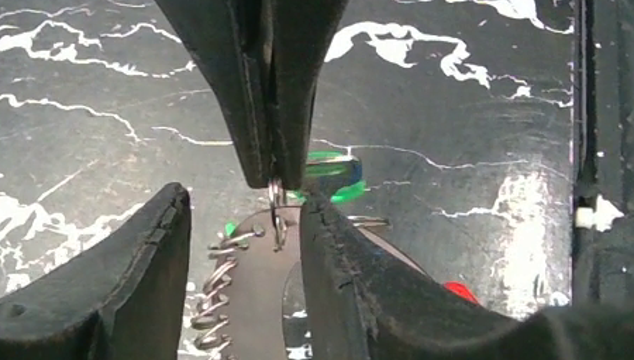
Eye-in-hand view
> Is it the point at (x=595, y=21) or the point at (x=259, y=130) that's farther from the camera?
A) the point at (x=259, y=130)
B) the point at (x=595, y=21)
B
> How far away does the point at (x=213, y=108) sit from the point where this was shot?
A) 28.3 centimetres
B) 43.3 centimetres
A
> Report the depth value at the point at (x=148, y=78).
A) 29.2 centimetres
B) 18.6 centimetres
A
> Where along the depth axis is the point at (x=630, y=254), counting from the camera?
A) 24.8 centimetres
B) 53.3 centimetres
A
